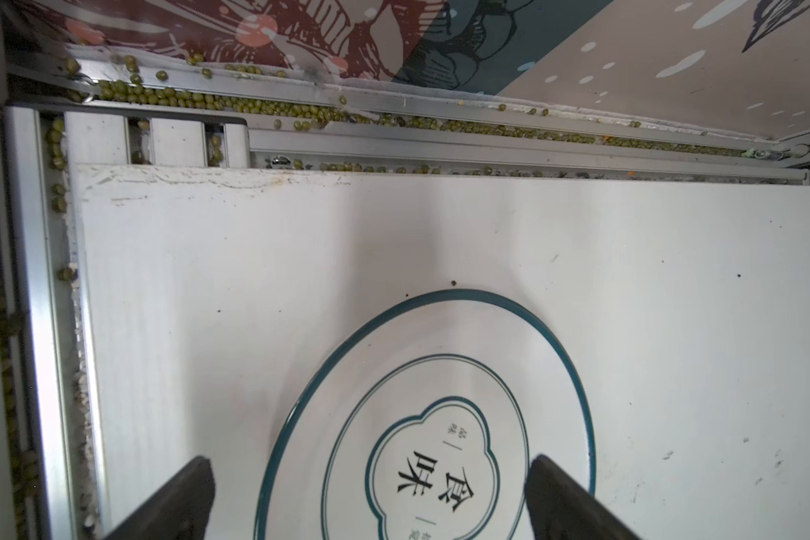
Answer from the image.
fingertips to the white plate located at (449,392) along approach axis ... 62 millimeters
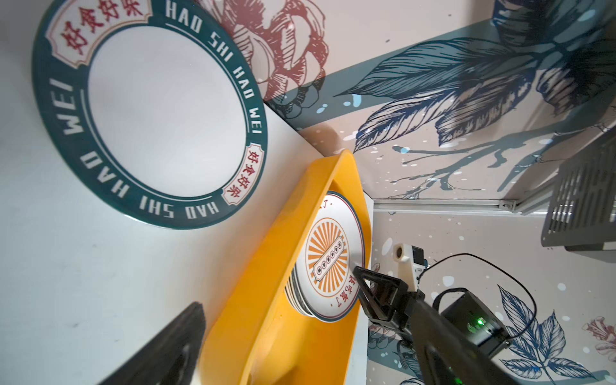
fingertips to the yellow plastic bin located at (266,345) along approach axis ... 104 millimeters
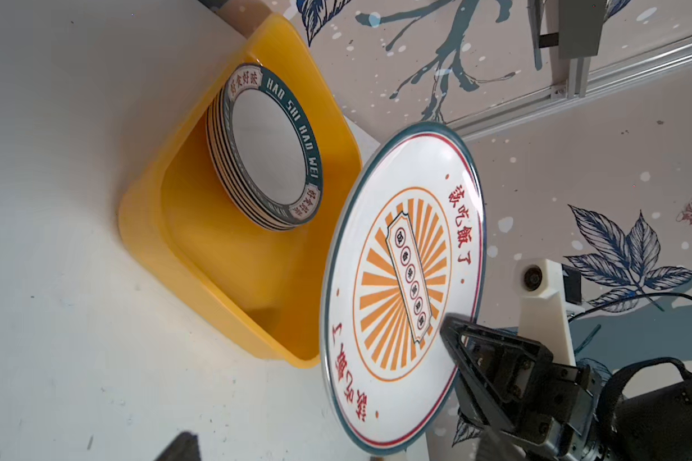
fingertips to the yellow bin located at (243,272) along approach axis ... 296 millimeters
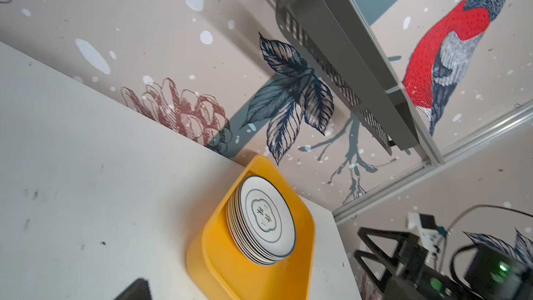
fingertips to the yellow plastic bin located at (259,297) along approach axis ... 248 millimeters
